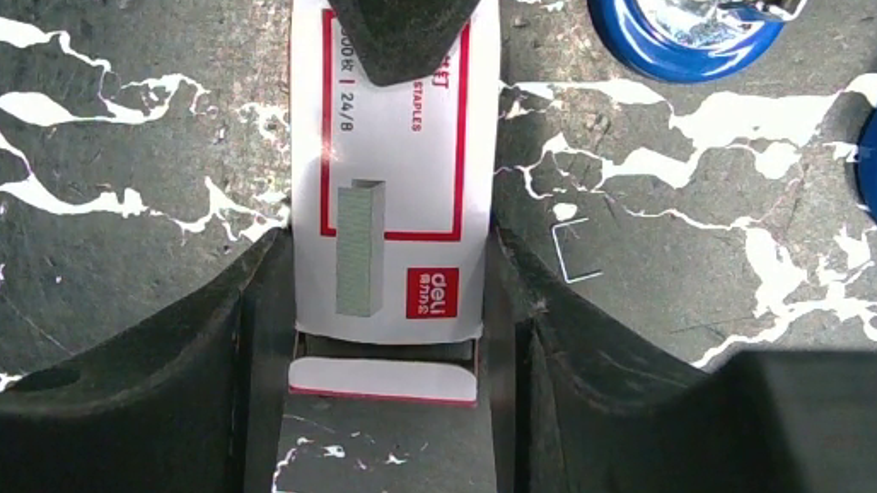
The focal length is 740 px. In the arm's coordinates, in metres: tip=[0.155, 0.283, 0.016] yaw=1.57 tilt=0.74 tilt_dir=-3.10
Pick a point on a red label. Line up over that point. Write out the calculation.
Red label: at (430, 280)
Going straight down, the gripper lands at: (390, 243)
Gap right in the image ~ 0.008 m
Gap up in the image ~ -0.005 m
Image right, in the arm's axes = (cos(yaw), sin(yaw)) = (cos(1.57), sin(1.57)) = (0.001, 1.000)
Image up, in the arm's axes = (-sin(yaw), cos(yaw)) = (-1.000, 0.001)
Move = gap right * image right + gap up * image up = 0.008 * (0.001, 1.000) + (-0.005) * (-1.000, 0.001) = (0.005, 0.008) m
Goal = tip + move = (0.155, 0.283) + (0.005, 0.008) = (0.160, 0.291) m
Length of the move = sqrt(0.005**2 + 0.008**2) = 0.009 m
Lined up before moving (within 0.02 m)? 0.009 < 0.02, so yes
